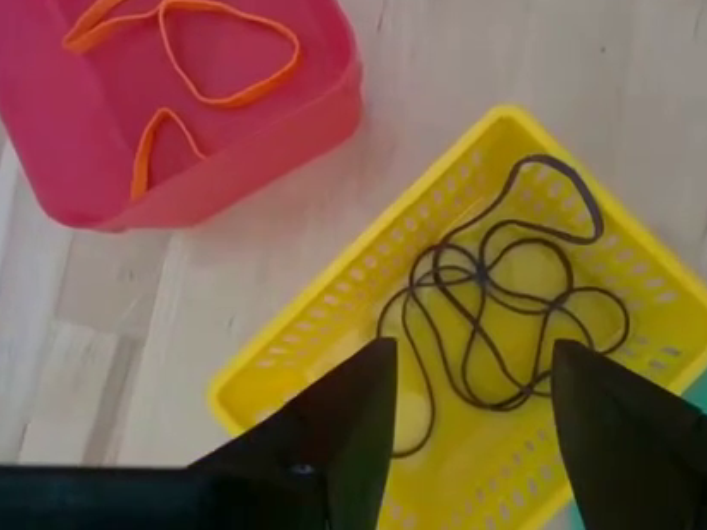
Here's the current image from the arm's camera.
Work out how far the gripper fingertips are from the yellow basket @ (477, 489). Give it in mm. 143mm.
Going 400mm along the direction the fingers point: short of the red basket @ (76, 102) still? Reply YES or NO. NO.
In the image from the wrist camera, what shift lines the gripper up on the red basket @ (76, 102) (mm)? 165mm left, then 43mm up.
